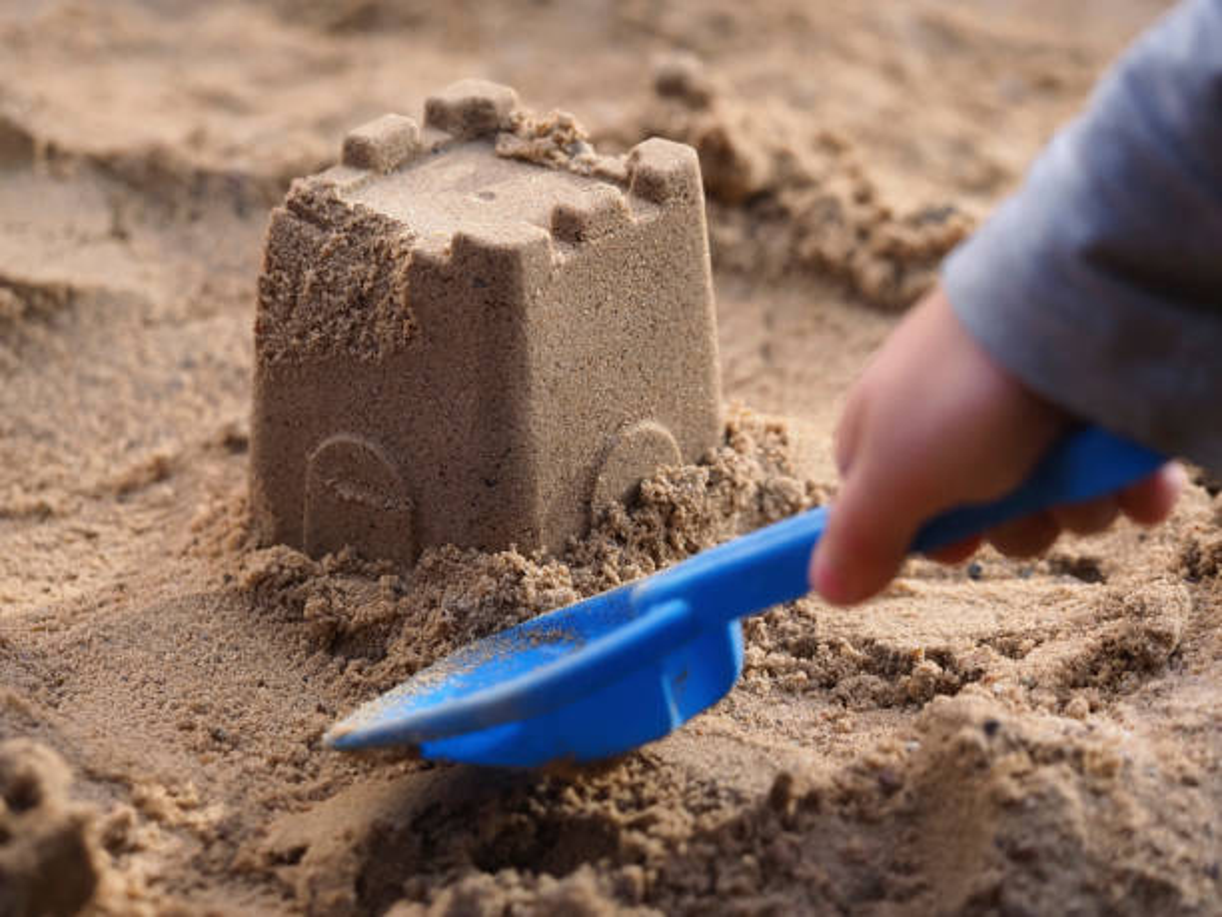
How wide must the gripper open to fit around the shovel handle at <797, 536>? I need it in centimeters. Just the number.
2.1
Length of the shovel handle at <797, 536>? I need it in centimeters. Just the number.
11.1
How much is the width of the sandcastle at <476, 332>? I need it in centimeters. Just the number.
10.5
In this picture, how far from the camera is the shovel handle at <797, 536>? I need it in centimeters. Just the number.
44.8
